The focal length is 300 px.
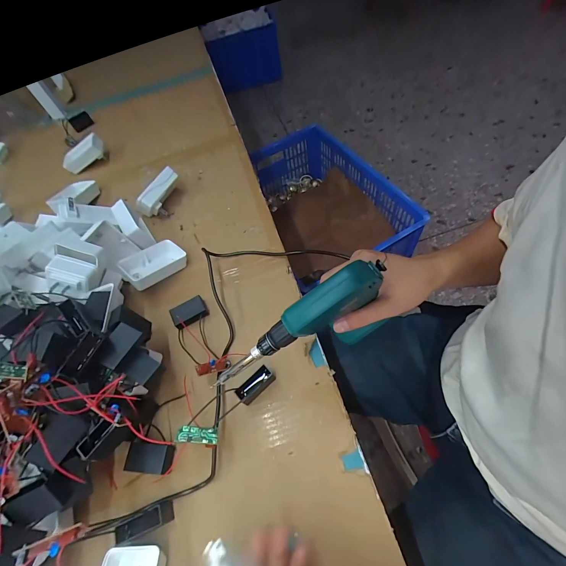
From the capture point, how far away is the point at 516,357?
0.25 metres

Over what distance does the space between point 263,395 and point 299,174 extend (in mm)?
1174

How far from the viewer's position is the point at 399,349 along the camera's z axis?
1.591 ft

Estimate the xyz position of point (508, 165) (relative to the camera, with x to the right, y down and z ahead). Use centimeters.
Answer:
(114.3, -59.4, 150.0)

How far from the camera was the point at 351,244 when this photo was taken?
3.663 ft

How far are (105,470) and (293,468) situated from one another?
0.21 meters

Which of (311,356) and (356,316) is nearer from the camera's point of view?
(356,316)

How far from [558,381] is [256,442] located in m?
0.28

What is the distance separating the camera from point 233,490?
0.32 meters

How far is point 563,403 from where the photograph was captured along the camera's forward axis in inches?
8.33

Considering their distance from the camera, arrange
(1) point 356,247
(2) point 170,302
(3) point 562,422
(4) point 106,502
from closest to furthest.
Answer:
(3) point 562,422, (4) point 106,502, (2) point 170,302, (1) point 356,247

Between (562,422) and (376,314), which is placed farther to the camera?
(376,314)

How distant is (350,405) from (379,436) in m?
0.55

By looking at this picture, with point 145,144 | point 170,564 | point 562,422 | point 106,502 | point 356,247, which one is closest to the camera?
point 562,422

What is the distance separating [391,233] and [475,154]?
2.839ft

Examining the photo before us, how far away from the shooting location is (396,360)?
491 millimetres

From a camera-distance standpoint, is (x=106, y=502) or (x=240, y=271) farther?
(x=240, y=271)

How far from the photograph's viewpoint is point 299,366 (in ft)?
1.23

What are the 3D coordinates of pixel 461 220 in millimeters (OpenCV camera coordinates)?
(827, -289, 1369)

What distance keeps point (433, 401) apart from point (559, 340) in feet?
1.06

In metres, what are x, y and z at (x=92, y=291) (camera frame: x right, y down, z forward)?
(-0.252, 0.012, 0.392)

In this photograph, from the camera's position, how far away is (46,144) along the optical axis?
0.79 metres

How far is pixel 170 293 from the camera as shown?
0.45 metres
